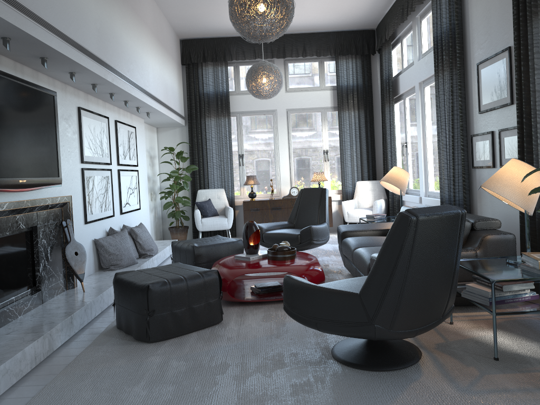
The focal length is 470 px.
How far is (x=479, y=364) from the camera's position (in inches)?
91.4

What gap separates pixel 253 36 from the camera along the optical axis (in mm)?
3532

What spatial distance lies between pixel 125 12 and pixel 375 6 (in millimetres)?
3618

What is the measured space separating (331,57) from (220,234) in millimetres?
3480

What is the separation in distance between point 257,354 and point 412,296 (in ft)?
3.18

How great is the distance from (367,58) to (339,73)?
539 mm

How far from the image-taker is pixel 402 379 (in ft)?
7.25

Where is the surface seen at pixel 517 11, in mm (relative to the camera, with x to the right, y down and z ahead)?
(1814, -1262, 3432)

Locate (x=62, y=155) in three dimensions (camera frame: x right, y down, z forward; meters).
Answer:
(-1.75, -0.24, 3.93)

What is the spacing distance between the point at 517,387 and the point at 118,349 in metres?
2.13

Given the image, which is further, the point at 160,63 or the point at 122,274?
the point at 160,63

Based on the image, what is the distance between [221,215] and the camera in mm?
7373

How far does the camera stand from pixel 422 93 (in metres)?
6.03

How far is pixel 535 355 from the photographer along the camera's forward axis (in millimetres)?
2407

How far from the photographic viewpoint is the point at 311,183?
25.8 feet

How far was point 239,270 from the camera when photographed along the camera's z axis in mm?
3603

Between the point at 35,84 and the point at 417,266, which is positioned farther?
the point at 35,84

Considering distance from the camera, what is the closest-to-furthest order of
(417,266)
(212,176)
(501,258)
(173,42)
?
(417,266) < (501,258) < (173,42) < (212,176)

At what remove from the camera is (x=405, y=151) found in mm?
6970

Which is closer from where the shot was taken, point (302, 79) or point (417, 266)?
point (417, 266)

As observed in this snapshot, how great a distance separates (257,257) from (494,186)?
1.93 meters

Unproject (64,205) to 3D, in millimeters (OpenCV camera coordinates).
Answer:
(-1673, 176, 3805)

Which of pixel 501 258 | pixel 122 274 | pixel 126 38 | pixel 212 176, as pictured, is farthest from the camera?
pixel 212 176
